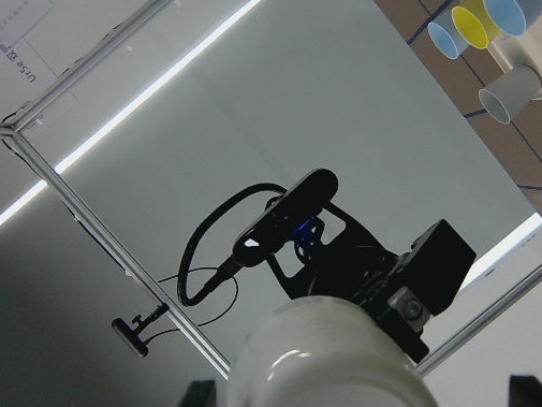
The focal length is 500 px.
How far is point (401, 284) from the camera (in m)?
0.229
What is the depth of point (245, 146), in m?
2.441
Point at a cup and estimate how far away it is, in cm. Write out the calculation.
Position in the image: (510, 92)
Endpoints: (488, 112), (531, 69)
Apparent span = √((531 - 488)² + (112 - 69)²) = 61 px
True span ≈ 10.2 cm
Distance from the camera = focal length × true span / apparent span = 500 × 10.2 / 61 = 83.6 cm
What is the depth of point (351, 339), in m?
0.132
